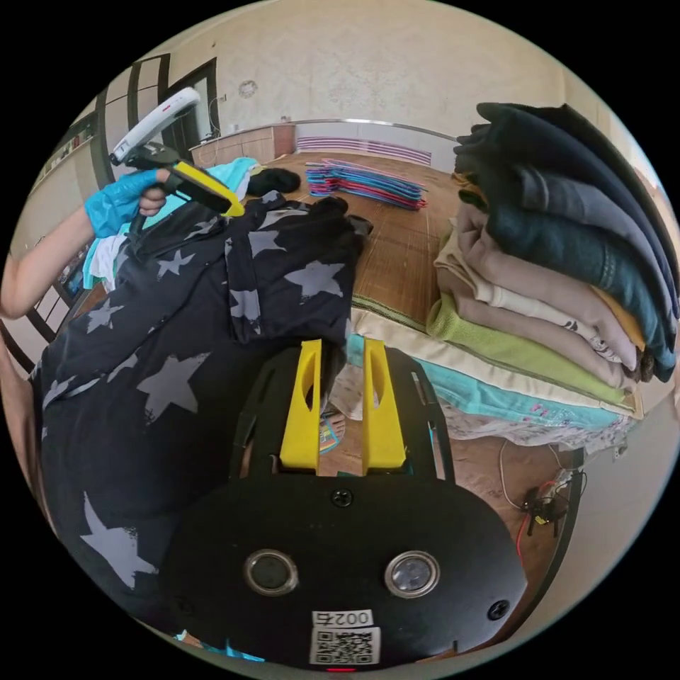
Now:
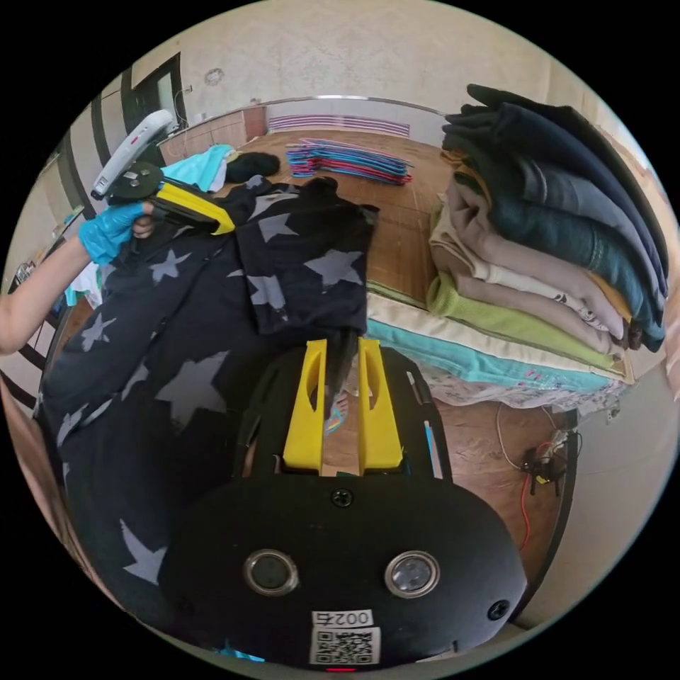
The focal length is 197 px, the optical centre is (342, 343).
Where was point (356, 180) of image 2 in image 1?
[372, 203]
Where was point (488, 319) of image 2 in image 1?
[492, 347]
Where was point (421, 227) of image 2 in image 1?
[429, 250]
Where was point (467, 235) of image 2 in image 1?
[471, 255]
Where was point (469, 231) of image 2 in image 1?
[474, 251]
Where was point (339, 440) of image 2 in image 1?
[332, 462]
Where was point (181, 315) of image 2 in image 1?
[182, 313]
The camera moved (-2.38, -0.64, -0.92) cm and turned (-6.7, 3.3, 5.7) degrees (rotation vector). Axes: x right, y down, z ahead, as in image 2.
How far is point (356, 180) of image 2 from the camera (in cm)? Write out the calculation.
Match in image 1: (372, 203)
Lens distortion: too large to triangulate
Depth by eye ≈ 43.7 cm
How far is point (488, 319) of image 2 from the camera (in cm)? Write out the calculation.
Match in image 1: (492, 347)
Lens distortion: too large to triangulate
Depth by eye ≈ 22.1 cm
